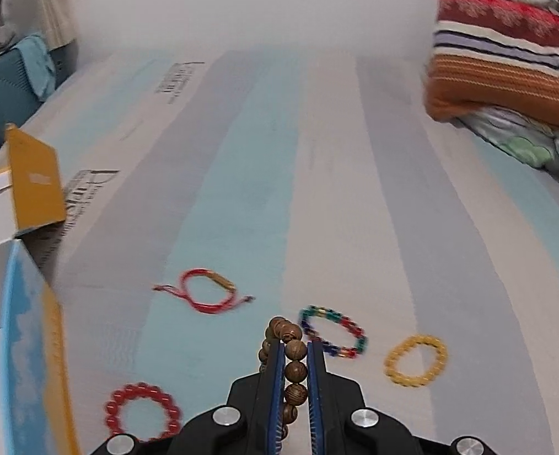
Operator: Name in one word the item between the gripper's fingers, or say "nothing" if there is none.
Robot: Bracelet
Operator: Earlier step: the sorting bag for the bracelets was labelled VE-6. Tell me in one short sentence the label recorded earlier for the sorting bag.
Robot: The sorting bag was labelled VE-6.
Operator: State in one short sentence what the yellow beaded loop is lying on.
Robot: The yellow beaded loop is lying on a striped cloth.
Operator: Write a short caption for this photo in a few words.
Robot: Beaded bracelets on striped fabric
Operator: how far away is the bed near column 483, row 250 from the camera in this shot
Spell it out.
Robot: Seventeen inches
